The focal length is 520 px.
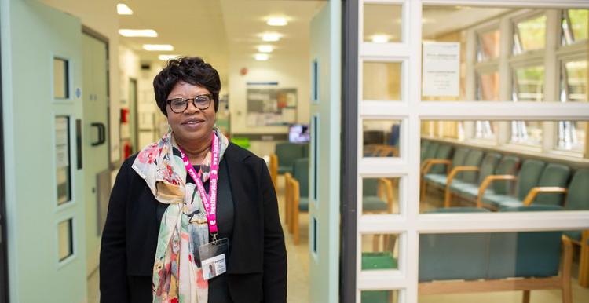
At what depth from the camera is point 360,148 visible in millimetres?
2590

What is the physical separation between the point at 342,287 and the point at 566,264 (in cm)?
139

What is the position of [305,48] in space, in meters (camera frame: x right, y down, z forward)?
(0.17, -1.57, 7.91)

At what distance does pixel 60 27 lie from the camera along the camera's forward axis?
3057mm

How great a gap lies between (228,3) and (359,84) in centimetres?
101

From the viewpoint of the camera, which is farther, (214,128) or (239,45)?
(239,45)

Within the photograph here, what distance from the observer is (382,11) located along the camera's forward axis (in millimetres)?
2602

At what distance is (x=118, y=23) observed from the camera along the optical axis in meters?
3.40

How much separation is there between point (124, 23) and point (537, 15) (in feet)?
8.24

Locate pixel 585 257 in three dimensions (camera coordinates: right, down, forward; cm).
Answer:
(182, 66, 325)

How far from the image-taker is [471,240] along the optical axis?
284cm

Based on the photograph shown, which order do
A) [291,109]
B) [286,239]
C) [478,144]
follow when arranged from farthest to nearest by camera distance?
[291,109] → [286,239] → [478,144]

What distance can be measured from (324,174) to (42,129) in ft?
5.07

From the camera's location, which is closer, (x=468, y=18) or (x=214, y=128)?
(x=214, y=128)

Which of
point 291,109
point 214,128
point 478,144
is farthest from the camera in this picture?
point 291,109

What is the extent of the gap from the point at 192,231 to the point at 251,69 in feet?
22.9

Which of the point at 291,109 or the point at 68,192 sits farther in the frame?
the point at 291,109

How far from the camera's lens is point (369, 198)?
274 cm

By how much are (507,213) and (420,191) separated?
1.73 feet

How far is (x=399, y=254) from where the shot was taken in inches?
107

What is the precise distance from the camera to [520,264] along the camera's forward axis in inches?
116

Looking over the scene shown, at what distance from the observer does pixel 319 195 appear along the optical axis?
9.76 ft

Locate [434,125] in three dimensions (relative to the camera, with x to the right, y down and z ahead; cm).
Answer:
(75, -14, 277)
